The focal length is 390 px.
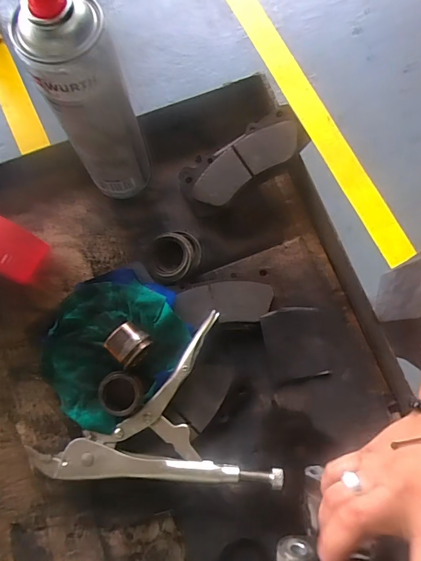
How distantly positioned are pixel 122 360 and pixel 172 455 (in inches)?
4.19

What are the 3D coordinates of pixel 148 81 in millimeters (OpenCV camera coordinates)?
(-224, -715, 1393)

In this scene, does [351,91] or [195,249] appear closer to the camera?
[195,249]

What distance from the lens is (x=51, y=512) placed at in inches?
14.89

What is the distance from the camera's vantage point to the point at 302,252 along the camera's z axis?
0.431 m

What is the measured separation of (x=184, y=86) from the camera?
142.3 cm

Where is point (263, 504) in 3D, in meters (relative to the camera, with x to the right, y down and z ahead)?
(0.051, 0.218, 0.377)

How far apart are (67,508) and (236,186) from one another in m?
0.367

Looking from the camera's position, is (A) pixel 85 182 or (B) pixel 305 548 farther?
(A) pixel 85 182

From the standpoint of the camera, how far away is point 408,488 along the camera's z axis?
10.01 inches

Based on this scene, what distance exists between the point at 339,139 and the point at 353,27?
425mm

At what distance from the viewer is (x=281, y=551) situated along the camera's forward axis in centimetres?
31.7

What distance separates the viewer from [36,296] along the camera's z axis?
0.417m

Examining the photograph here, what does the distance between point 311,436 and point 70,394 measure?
9.58 inches

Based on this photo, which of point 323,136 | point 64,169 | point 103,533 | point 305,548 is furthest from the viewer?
point 323,136

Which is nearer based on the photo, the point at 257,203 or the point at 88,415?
the point at 88,415

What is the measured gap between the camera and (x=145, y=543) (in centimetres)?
36.8

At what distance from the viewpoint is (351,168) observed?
1.364 metres

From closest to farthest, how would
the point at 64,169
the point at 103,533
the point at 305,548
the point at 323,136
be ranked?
the point at 305,548
the point at 103,533
the point at 64,169
the point at 323,136

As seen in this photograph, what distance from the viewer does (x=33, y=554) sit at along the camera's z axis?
371 mm

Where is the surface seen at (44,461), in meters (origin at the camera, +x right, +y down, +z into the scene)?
(-0.159, 0.173, 0.368)

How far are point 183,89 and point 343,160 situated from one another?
2.070 feet

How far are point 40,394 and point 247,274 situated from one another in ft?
0.813
